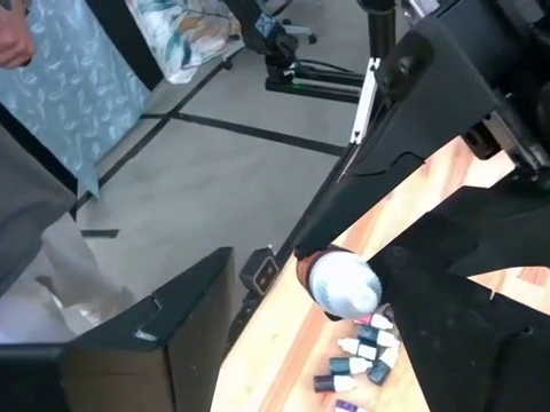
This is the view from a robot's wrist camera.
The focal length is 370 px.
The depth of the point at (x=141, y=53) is 244.4 cm.
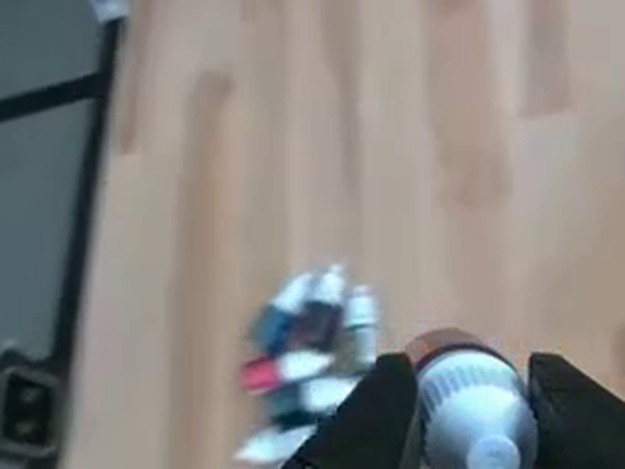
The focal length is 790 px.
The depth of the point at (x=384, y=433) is 8.0 cm.
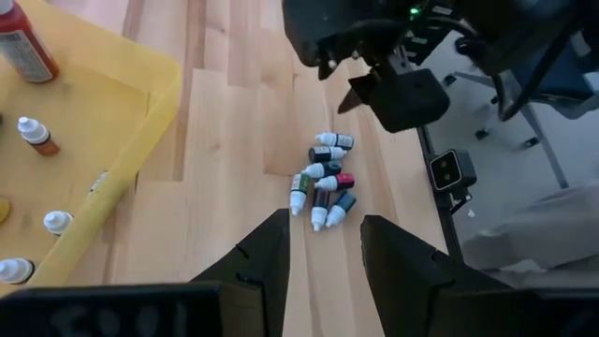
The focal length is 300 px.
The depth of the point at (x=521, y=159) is 177.7 cm.
